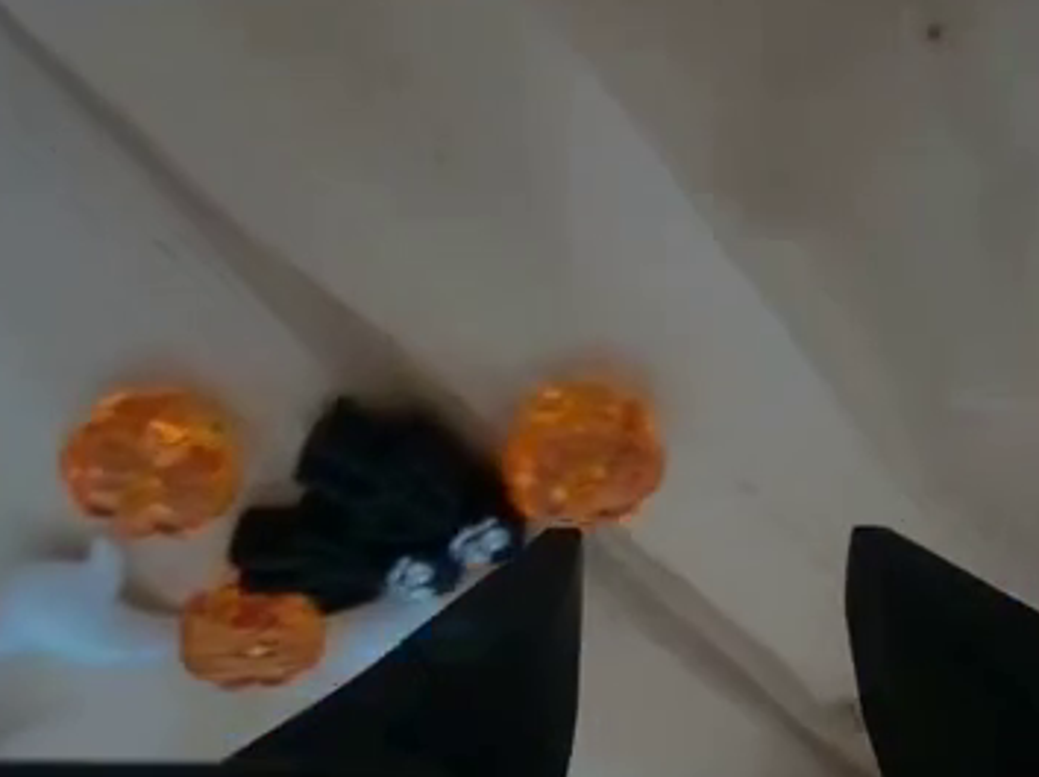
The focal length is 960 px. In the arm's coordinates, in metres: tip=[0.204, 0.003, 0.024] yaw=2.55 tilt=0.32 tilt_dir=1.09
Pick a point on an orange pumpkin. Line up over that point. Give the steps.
Orange pumpkin: pixel (579, 453)
Where the gripper would land: (697, 385)
Error right in the picture ≈ -0.016 m
Error up in the picture ≈ -0.006 m
Picture right, in the arm's axes = (cos(yaw), sin(yaw)) = (cos(2.55), sin(2.55)) = (-0.830, 0.558)
Picture up, in the arm's axes = (-sin(yaw), cos(yaw)) = (-0.558, -0.830)
Move = error right · picture right + error up · picture up = -0.016 · (-0.830, 0.558) + (-0.006) · (-0.558, -0.830) = (0.017, -0.004) m
Target = tip + move = (0.204, 0.003) + (0.017, -0.004) = (0.221, -0.001) m
Distance to move = √(0.017² + (-0.004)²) = 0.017 m
Lined up before the move (within 0.02 m)? 0.017 < 0.02, so yes
